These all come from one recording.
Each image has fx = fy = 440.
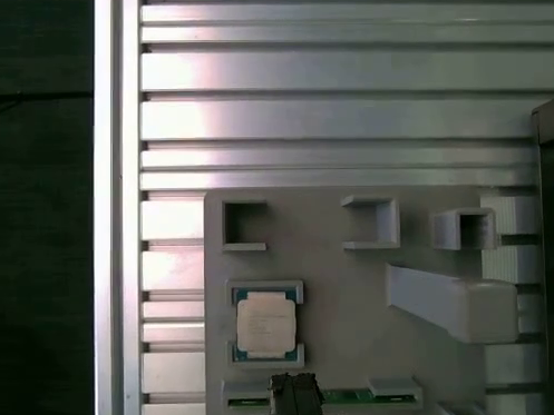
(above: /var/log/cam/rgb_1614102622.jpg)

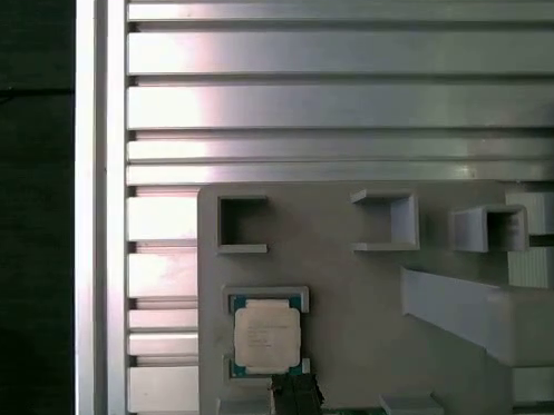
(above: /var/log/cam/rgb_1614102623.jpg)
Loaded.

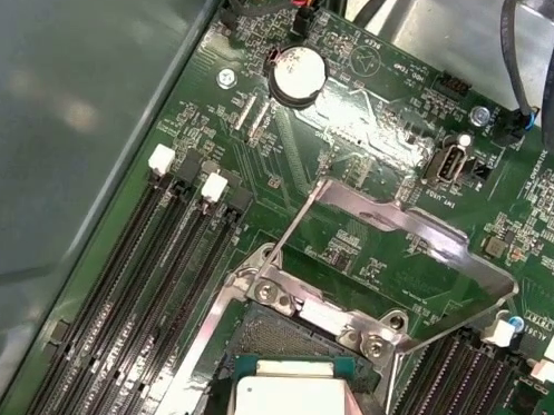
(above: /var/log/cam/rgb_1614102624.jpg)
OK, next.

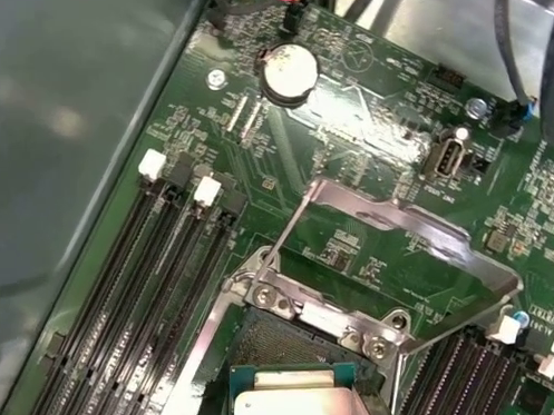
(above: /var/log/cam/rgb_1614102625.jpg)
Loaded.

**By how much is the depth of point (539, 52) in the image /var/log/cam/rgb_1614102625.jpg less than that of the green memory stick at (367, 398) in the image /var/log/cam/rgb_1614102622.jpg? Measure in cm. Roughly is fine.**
13 centimetres

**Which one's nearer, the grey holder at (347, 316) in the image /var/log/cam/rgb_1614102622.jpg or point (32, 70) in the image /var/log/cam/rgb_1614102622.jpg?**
The grey holder at (347, 316) in the image /var/log/cam/rgb_1614102622.jpg

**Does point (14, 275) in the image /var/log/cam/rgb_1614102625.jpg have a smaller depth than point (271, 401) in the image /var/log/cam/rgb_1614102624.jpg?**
Yes

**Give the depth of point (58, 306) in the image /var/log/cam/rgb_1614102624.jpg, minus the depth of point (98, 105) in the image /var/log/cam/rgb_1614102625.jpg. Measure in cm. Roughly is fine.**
3 centimetres

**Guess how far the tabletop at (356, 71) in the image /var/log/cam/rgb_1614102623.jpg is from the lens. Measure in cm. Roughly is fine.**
32 centimetres

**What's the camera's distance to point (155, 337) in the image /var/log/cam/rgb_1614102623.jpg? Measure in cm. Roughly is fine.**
31 centimetres

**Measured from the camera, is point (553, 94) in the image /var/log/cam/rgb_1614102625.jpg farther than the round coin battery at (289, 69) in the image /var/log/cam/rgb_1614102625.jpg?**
No

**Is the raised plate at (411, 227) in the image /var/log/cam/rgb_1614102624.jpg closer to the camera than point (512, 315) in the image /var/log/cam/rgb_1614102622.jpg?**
Yes

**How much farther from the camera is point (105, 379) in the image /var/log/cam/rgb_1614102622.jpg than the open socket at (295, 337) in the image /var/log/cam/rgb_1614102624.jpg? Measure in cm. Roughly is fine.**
17 centimetres

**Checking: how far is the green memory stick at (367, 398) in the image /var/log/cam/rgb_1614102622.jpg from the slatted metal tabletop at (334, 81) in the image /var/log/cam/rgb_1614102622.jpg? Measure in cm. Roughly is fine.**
25 centimetres

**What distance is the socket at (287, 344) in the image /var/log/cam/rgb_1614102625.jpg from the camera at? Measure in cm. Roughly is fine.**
16 centimetres

